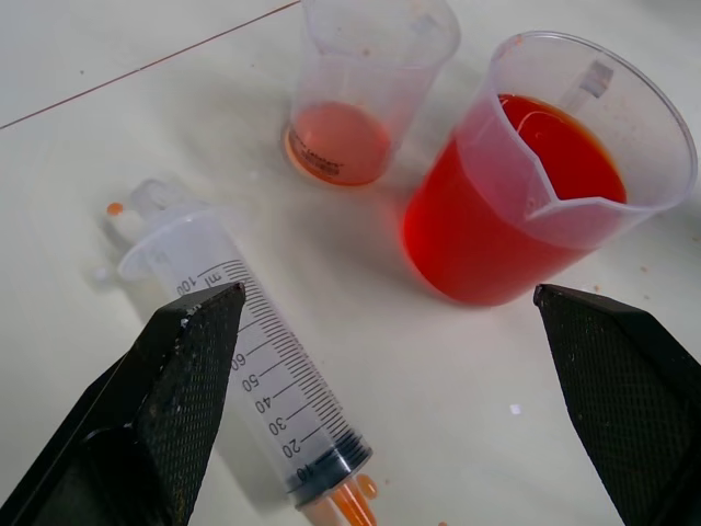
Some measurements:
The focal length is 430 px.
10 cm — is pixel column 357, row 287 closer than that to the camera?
no
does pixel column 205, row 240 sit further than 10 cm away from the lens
yes
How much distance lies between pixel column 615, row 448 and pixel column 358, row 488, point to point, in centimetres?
Close to 13.6 cm.
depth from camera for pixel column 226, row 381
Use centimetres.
It's 9.0 cm away.
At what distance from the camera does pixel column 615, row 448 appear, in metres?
0.072 m, roughly.
